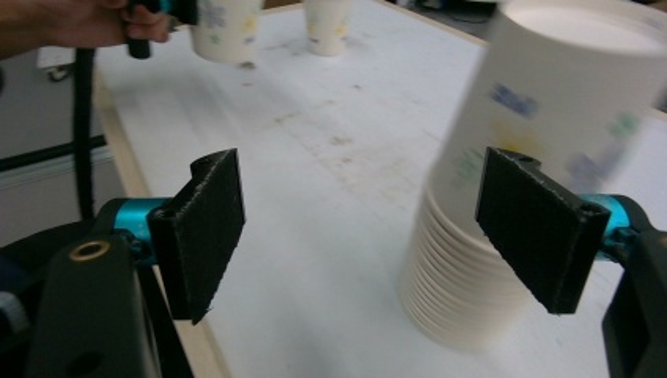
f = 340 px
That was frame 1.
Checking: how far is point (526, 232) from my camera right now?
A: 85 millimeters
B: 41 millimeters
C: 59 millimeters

A

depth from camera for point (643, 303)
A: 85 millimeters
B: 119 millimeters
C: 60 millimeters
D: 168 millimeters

C

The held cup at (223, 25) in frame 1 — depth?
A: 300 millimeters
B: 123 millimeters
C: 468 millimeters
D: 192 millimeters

A

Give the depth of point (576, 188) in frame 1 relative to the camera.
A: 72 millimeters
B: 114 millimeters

B

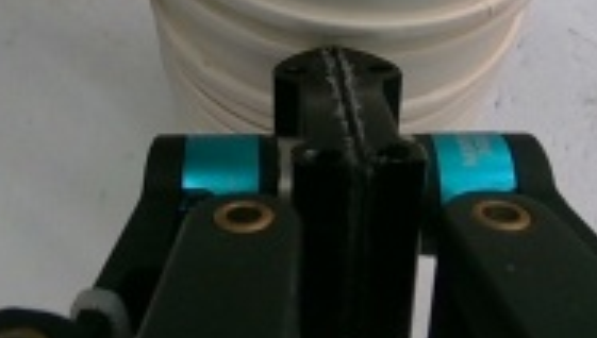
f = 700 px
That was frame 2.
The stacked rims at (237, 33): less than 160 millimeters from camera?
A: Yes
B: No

A

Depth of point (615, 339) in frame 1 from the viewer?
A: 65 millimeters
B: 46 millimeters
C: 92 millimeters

A

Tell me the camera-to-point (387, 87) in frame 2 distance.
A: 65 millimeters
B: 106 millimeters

B

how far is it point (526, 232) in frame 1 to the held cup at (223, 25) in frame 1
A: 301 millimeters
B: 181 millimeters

A

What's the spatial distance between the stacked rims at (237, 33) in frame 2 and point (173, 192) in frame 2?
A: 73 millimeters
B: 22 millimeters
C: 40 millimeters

C

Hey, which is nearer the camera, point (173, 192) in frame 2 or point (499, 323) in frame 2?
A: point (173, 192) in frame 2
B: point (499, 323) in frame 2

B

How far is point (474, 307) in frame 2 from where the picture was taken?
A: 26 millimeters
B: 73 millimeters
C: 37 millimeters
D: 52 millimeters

B

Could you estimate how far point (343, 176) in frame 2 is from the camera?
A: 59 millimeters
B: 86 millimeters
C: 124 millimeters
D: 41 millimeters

B

